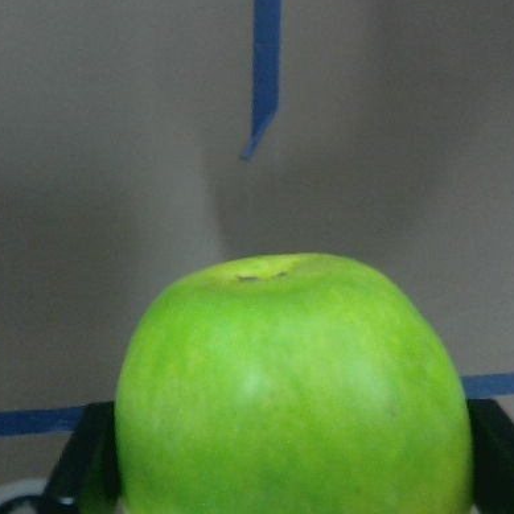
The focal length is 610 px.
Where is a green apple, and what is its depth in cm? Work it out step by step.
Position in the image: (287, 385)
Endpoints: (119, 383), (460, 383)
Size in the image = 460 - 119 = 341 px
Actual size ≈ 9.0 cm
Depth = focal length * actual size / size in the image = 610 * 9.0 / 341 = 16.1 cm
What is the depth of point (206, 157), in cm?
22.3
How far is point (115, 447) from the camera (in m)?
0.146
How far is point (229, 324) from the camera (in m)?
0.158
